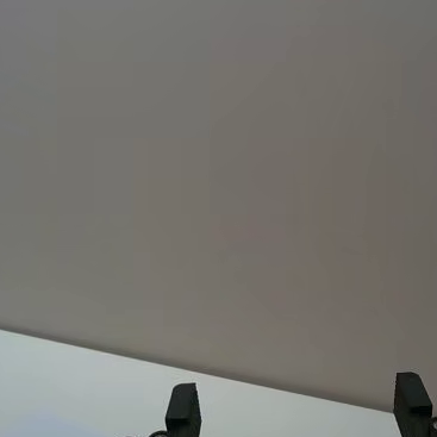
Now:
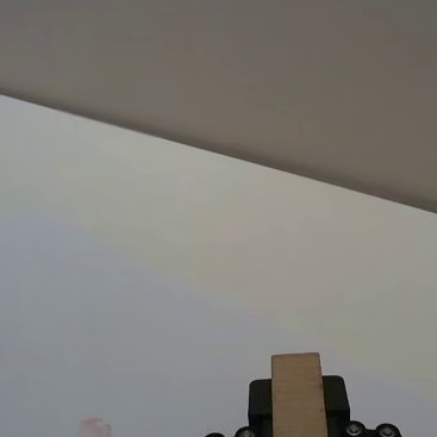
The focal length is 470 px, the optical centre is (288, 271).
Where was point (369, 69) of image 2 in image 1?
[231, 305]
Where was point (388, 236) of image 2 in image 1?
[252, 404]
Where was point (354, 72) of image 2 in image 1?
[223, 306]
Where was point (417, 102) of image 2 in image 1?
[261, 322]
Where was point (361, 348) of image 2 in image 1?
out of view
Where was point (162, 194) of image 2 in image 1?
[102, 389]
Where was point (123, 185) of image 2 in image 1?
[75, 385]
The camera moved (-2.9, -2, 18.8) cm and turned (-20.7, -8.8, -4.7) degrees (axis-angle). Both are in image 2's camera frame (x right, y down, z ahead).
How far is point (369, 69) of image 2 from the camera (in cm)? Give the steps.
In image 1: (231, 305)
Lens distortion: small
With the camera's turn undone = (231, 305) rotated by (20.7, 8.8, 4.7) degrees = (308, 129)
Disparity in x = 308 - 369 = -61 px
Pixels from centre = 308 - 288 = 20 px
Depth = (focal length * move right - pixels from centre * move ahead) / disparity = (470 * (-2.9) - 20 * 18.8) / (-61) = (-1363 - 376) / (-61) = -1739 / (-61) = 28.5 cm
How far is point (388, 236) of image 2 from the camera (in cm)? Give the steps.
In image 1: (252, 404)
Lens distortion: small
With the camera's turn undone = (252, 404) rotated by (20.7, 8.8, 4.7) degrees = (322, 230)
Disparity in x = 322 - 388 = -66 px
Pixels from centre = 322 - 288 = 34 px
Depth = (focal length * move right - pixels from centre * move ahead) / disparity = (470 * (-2.9) - 34 * 18.8) / (-66) = (-1363 - 639.2) / (-66) = -2002.2 / (-66) = 30.3 cm
